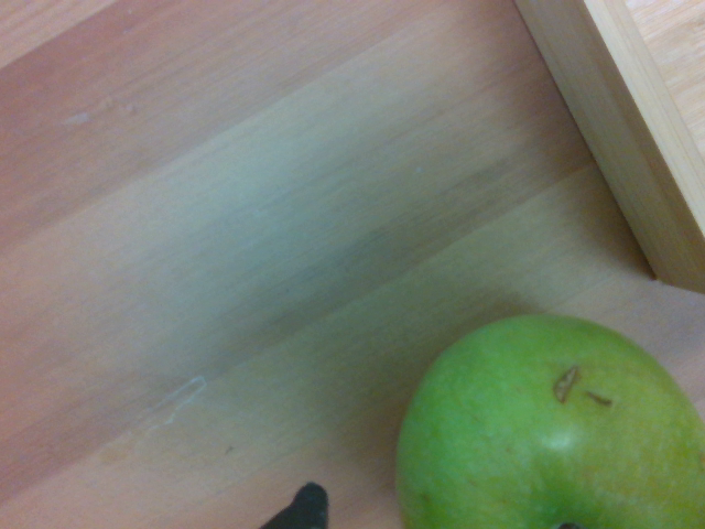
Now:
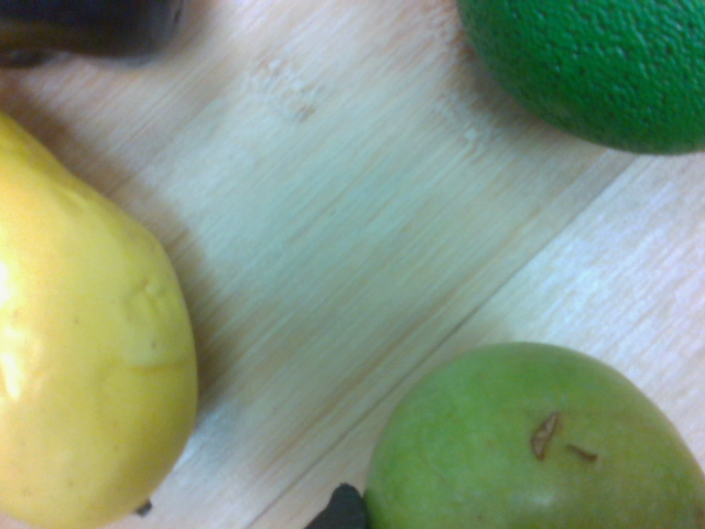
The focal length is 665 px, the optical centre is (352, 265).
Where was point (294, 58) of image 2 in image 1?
out of view
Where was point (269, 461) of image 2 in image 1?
out of view
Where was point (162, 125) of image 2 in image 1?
out of view
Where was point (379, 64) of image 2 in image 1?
out of view
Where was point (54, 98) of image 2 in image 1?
out of view
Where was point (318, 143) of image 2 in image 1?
out of view
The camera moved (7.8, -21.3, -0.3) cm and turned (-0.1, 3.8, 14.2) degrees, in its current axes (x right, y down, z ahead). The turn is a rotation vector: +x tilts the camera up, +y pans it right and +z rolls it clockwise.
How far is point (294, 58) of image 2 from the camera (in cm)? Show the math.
Match in image 1: out of view, so can't triangulate
Estimated depth ≈ 15.8 cm
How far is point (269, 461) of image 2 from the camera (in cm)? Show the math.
Match in image 1: out of view, so can't triangulate
Estimated depth ≈ 17.1 cm
